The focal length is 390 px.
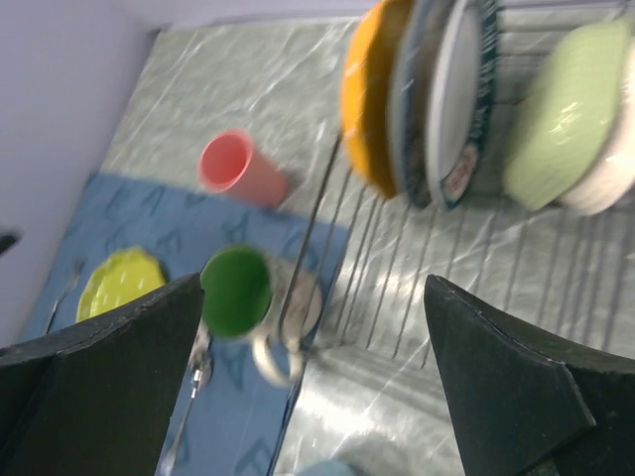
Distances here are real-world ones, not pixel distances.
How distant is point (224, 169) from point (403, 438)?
378mm

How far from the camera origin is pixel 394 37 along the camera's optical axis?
29.8cm

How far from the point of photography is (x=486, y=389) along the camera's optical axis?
0.092m

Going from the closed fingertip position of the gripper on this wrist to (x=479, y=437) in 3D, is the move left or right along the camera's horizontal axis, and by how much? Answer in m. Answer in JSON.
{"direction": "right", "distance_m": 0.044}

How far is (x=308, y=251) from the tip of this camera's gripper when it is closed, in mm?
349

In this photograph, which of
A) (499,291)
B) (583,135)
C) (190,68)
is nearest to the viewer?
(583,135)

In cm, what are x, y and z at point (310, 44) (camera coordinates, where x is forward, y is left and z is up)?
(60.2, 2.3, 29.8)

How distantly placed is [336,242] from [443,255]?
0.423 ft

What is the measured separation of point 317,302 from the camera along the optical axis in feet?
1.523

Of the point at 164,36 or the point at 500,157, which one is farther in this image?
the point at 164,36

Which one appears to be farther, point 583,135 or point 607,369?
point 583,135

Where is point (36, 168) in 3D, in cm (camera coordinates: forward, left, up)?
(69.8, 52.3, 12.3)

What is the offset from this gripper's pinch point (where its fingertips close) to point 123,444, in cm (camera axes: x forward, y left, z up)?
(-5.6, 4.4, -3.2)

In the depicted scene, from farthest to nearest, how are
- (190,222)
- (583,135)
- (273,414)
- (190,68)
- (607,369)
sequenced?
(190,68)
(190,222)
(273,414)
(583,135)
(607,369)

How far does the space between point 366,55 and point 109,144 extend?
2.264 ft

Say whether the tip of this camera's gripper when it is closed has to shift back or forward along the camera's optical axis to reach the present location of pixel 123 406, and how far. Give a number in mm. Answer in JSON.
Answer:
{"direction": "back", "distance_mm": 56}

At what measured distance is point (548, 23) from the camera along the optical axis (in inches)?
17.66

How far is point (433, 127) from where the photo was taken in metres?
0.277

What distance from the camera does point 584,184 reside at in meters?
0.283

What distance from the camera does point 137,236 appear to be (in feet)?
2.108

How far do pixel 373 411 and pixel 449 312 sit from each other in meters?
0.342

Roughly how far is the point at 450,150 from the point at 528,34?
22.9 centimetres

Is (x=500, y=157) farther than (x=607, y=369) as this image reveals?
Yes

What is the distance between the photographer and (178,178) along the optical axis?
0.649 metres

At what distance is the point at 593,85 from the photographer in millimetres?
270

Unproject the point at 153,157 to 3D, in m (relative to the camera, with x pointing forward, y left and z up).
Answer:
(0.693, 0.307, 0.141)

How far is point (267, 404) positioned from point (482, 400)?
42.2 centimetres
